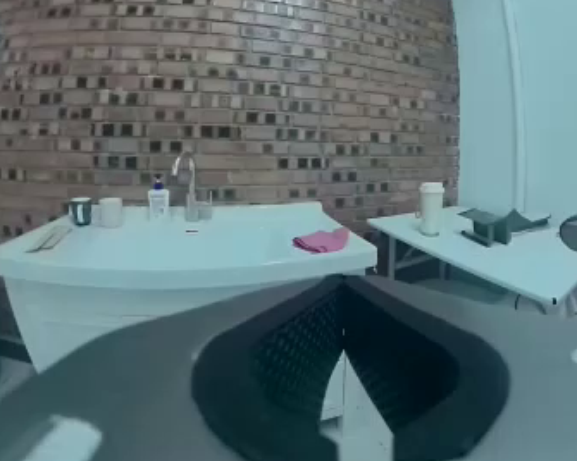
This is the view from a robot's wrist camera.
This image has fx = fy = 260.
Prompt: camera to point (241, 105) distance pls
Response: approximately 0.947 m

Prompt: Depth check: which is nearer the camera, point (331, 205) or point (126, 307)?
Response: point (126, 307)

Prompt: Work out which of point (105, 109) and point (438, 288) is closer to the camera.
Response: point (105, 109)

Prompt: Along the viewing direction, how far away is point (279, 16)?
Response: approximately 0.850 m

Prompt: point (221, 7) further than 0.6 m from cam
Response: yes

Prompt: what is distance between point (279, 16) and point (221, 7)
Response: approximately 0.249 m

